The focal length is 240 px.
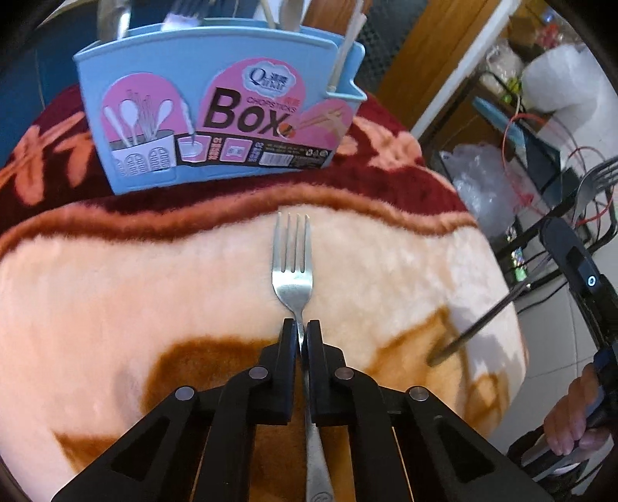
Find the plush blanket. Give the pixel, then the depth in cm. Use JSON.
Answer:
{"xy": [116, 293], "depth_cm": 9.9}

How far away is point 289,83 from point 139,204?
0.393 ft

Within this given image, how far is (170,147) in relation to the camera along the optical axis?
115 mm

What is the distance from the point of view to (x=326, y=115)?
5.51 inches

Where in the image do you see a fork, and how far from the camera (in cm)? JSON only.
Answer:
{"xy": [292, 262], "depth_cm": 13.7}

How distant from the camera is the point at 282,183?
0.168 meters

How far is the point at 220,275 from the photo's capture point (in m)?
0.124

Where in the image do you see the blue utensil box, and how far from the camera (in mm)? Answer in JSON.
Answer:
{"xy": [216, 104], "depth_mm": 103}

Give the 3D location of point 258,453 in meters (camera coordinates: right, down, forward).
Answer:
(-0.022, 0.093, 0.088)

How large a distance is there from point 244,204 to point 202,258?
47 millimetres

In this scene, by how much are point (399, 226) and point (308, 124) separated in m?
0.109

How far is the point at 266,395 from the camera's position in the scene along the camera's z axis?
7.2 centimetres

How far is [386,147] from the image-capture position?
262mm

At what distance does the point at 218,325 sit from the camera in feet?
0.370

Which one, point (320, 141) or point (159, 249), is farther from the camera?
point (320, 141)

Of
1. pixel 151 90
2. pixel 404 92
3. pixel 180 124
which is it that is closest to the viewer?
pixel 151 90

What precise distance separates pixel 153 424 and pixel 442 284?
205 millimetres

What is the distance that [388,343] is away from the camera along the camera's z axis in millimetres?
136

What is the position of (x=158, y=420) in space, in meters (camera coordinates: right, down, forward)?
(-0.044, 0.047, 0.050)
